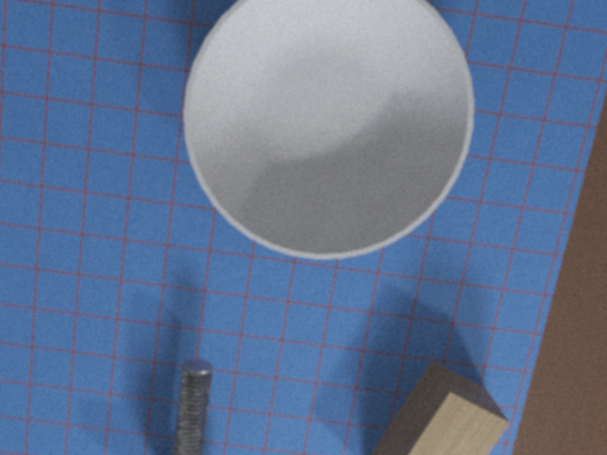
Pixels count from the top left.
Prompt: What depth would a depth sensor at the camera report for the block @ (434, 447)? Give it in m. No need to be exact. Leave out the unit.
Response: 0.42

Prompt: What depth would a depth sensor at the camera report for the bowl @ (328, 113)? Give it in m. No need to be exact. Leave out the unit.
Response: 0.41

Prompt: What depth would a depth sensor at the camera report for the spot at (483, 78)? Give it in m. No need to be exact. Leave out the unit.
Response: 0.41

